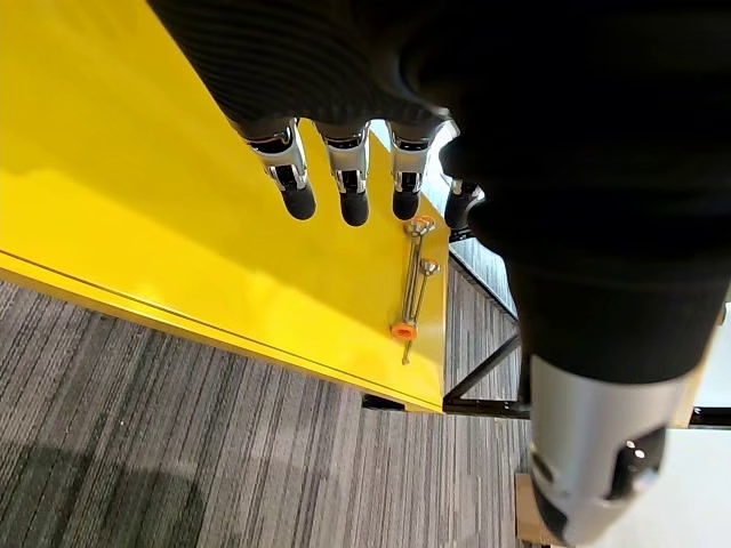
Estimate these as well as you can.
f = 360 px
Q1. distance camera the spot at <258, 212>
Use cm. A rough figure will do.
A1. 43cm.

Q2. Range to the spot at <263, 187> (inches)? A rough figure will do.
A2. 17in.

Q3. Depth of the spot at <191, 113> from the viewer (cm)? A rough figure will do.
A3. 38cm.

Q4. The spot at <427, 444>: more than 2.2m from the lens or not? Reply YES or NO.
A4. NO.

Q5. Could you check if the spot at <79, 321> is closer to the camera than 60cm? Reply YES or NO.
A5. YES.

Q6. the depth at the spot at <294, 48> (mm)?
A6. 68mm.

